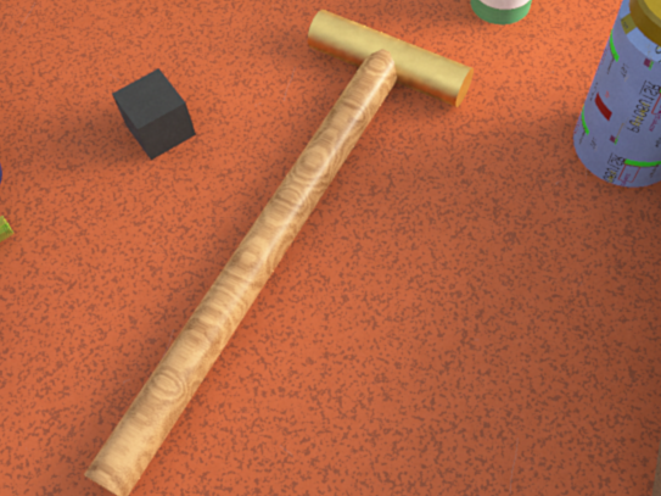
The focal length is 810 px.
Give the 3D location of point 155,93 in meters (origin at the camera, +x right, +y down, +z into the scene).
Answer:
(-0.109, -0.096, 0.506)

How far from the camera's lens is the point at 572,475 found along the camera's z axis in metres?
0.420

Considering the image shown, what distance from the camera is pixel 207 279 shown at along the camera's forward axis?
19.00 inches

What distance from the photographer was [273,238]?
0.466 meters

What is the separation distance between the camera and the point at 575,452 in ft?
1.395

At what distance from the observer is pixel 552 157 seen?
51.1cm

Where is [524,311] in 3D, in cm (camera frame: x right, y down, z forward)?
(11.2, 3.6, 46.4)

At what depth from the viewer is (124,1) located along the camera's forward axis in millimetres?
590

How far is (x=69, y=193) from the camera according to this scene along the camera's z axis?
1.691ft

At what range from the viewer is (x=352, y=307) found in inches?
18.50

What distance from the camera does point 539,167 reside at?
508 millimetres
